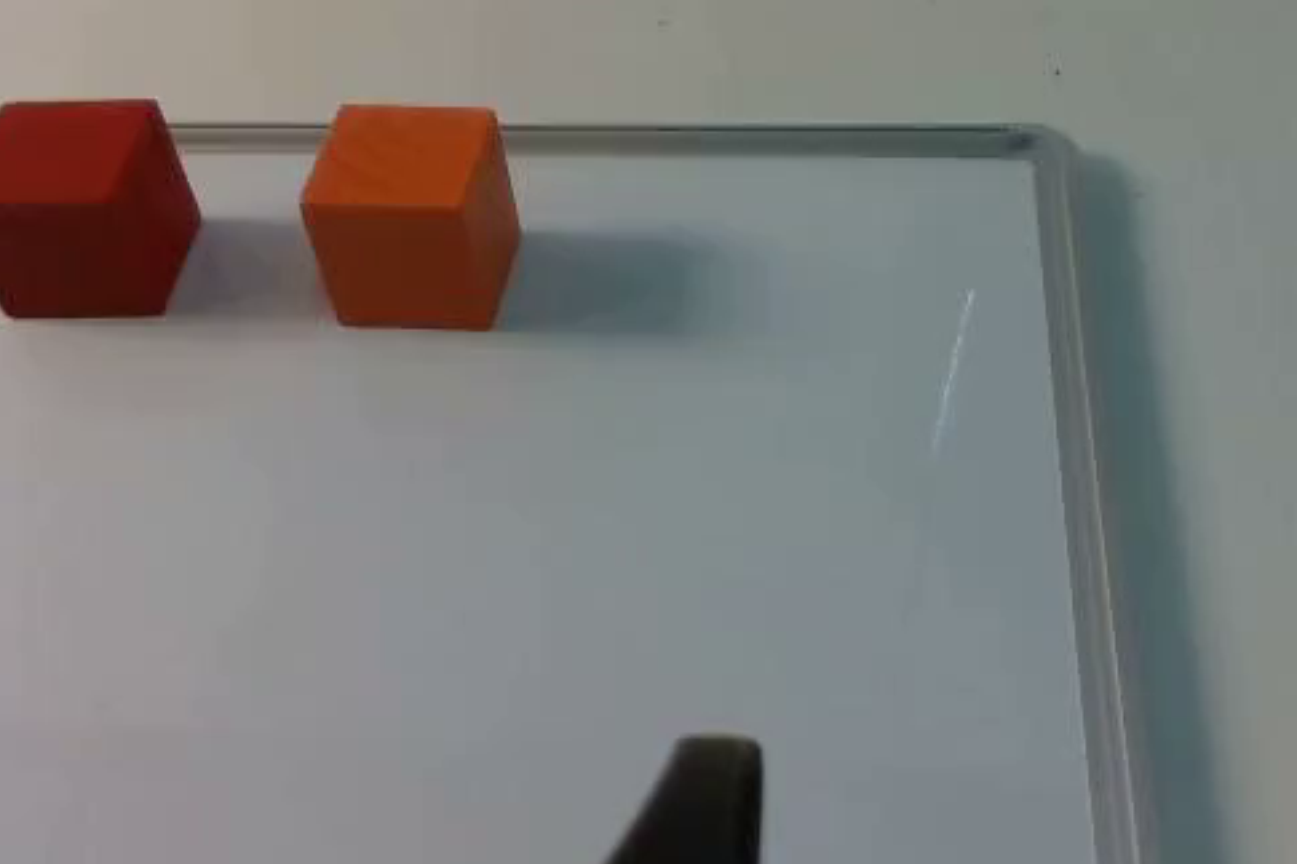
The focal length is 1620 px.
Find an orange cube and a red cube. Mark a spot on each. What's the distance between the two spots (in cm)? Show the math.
Orange cube: at (410, 215), depth: about 47.8 cm
Red cube: at (84, 199), depth: about 48.6 cm
Difference across the image: about 9.8 cm
Depth difference = 48.6 - 47.8 = 0.8 cm
Distance = sqrt(difference across the image^2 + depth difference^2) = sqrt(9.8^2 + 0.8^2) = 9.8 cm
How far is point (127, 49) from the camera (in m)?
0.629
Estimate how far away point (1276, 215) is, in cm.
55.1
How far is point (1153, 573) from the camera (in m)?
0.450
